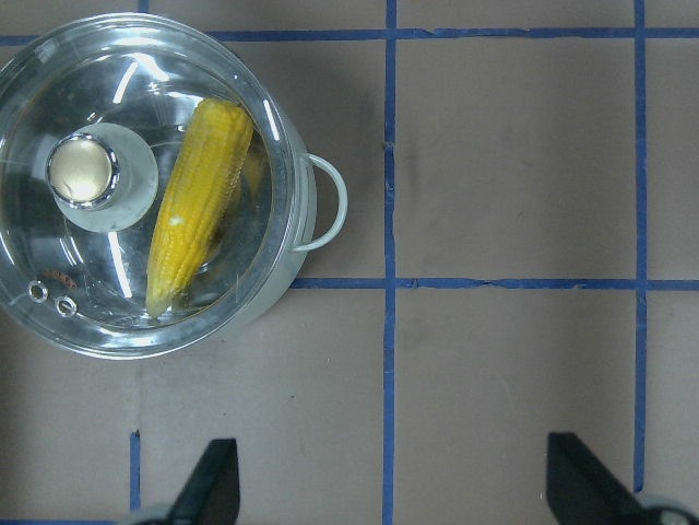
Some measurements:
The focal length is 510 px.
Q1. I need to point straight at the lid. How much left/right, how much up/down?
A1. Left 21.7 centimeters, up 16.3 centimeters

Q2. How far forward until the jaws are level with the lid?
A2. 27.1 centimeters

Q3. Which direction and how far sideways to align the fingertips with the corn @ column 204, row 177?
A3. Left 12.7 centimeters

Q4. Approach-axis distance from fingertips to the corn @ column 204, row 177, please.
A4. 24.8 centimeters

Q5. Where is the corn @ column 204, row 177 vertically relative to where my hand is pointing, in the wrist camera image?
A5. Up 9.7 centimeters

